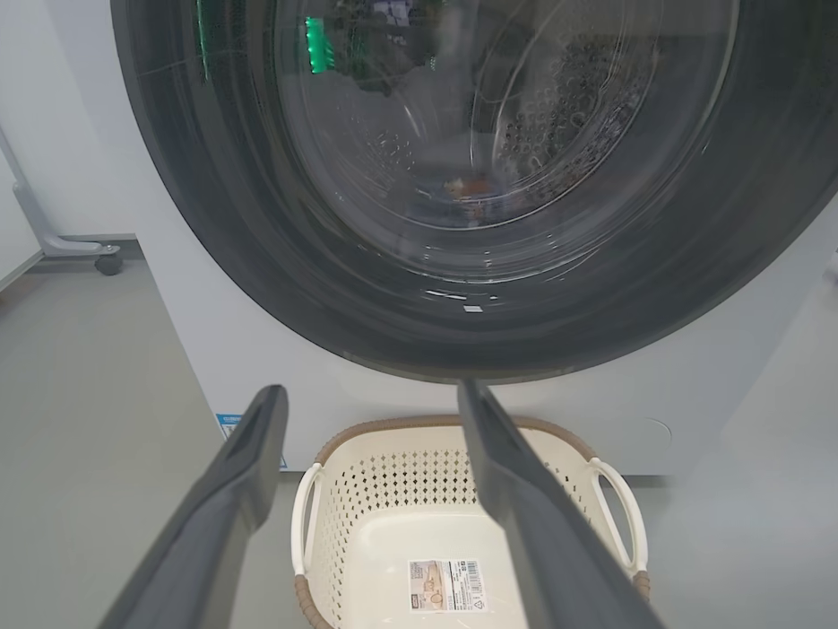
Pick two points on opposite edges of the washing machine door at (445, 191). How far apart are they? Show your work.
True size ≈ 44.2 cm
Edges: (168, 191), (834, 191)
Size in pixels = 834 − 168 = 666 px
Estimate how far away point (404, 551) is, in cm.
47.8
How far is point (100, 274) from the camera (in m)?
1.022
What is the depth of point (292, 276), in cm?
35.2
